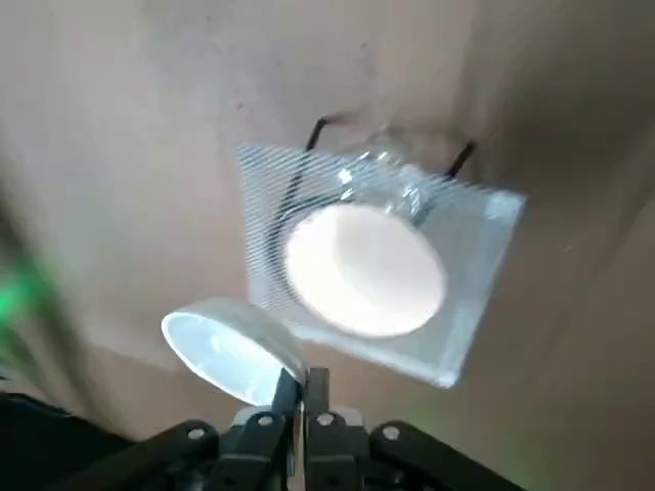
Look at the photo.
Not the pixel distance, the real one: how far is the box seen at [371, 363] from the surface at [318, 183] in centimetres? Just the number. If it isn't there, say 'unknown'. unknown
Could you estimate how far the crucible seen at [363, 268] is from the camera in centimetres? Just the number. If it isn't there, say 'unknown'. 20.0
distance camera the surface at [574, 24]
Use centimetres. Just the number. 21.9
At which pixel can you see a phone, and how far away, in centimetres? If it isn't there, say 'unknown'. unknown
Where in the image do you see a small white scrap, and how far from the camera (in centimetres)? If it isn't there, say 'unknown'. unknown
